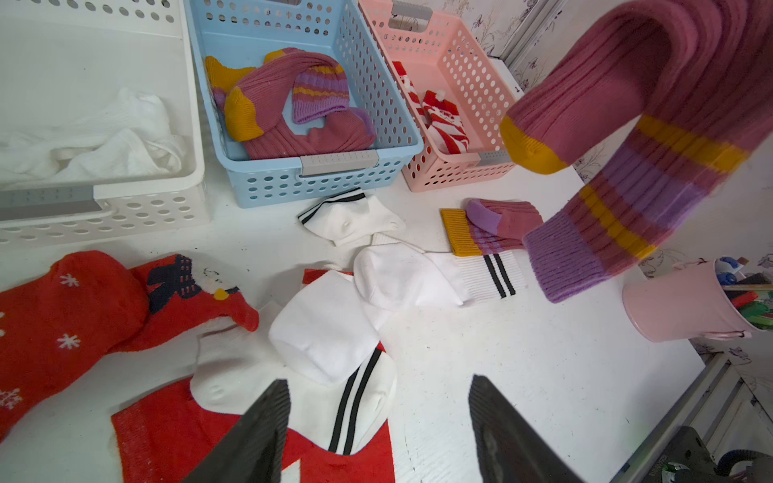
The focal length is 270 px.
relative position of the red Santa sock @ (455, 143) wrt fingertips in gripper coords
In metres, please. right by 0.106; up by 0.026; forward by 0.344
Lateral offset, tool tip to the white sock @ (323, 336)? In metres, please. left by 0.051
Tell me whether the jaws would still fall short of the white sock @ (323, 336) once pushed 0.2 meters along their axis. nope
